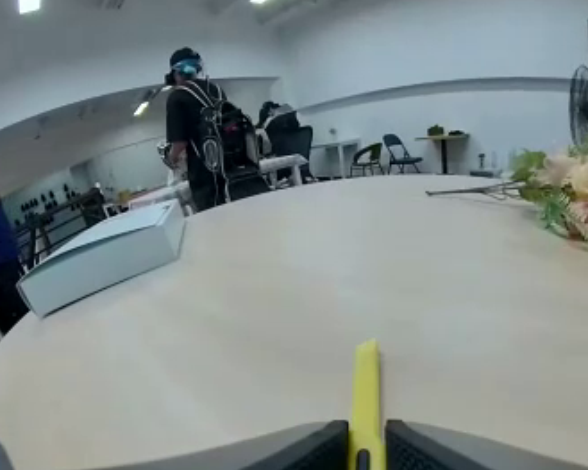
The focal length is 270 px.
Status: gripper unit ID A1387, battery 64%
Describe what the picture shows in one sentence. A gripper holds a thin yellow object over a light-coloured table with a pale box and some flowers on it, while a person wearing a black backpack stands in the room behind.
Is point (x=501, y=124) nearer the camera than the round wooden table at (x=546, y=313) is? Yes or no? no
Okay, point (x=283, y=47) versus point (x=576, y=240): which one's closer to the camera? point (x=576, y=240)
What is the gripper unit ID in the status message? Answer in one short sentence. The gripper unit ID is A1387.
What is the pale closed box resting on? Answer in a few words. a light-coloured table
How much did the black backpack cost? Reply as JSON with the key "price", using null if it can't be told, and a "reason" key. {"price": null, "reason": "The photo doesn't show what the backpack cost."}
How far apart, point to point, are the round wooden table at (x=546, y=313) and point (x=283, y=47) in feet? 20.3 feet
